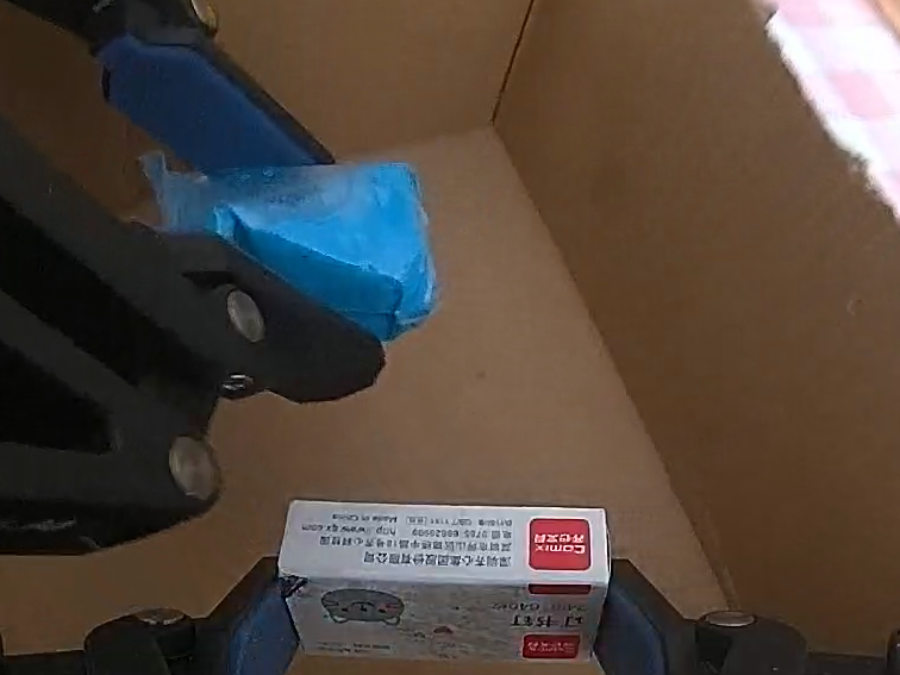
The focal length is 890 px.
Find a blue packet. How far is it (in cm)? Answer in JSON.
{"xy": [344, 229], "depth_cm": 14.5}
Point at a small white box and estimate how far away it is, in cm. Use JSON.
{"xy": [450, 583], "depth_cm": 12.4}
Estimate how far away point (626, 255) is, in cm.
21.9
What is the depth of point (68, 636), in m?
0.190
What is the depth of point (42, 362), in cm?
7.2
